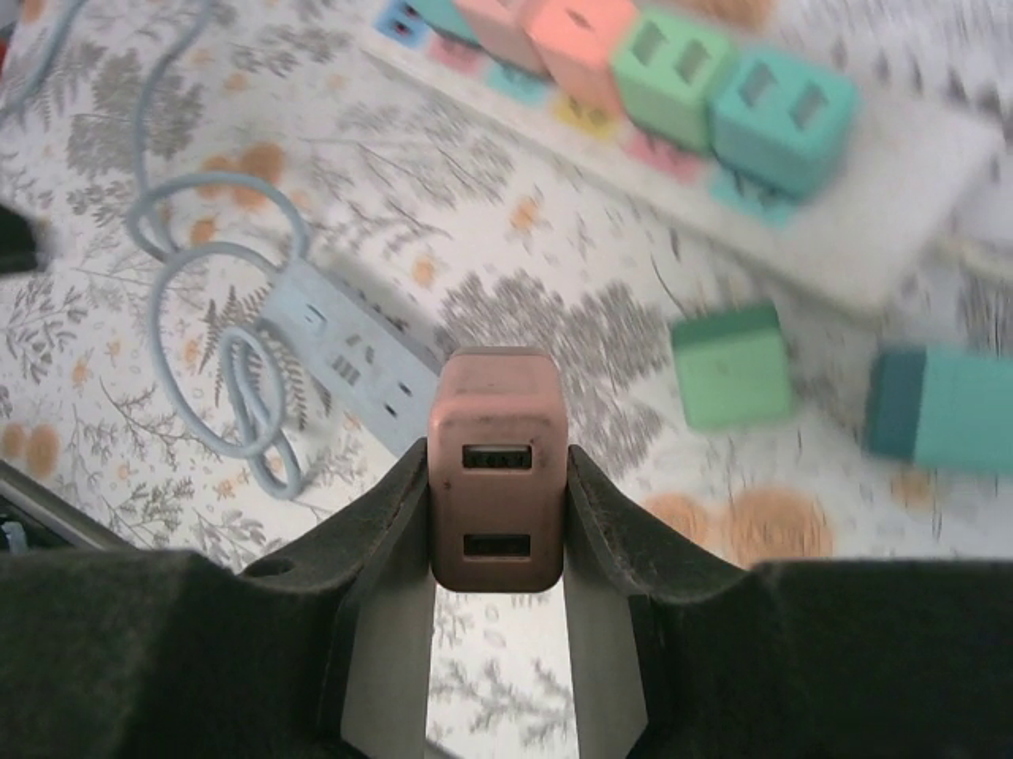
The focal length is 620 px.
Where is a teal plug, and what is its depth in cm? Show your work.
Location: (782, 114)
Opposite edges: (722, 92), (846, 149)
Size in pixels = √((846 − 722)² + (149 − 92)²) = 136 px
Real size ≈ 4.7 cm
Distance from the camera = focal length × real size ÷ size in pixels = 620 × 4.7 ÷ 136 = 21.4 cm
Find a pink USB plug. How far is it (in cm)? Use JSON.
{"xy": [497, 454], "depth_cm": 11.3}
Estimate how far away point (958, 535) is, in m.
0.222
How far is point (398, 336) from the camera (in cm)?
31.1
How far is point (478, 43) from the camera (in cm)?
30.2
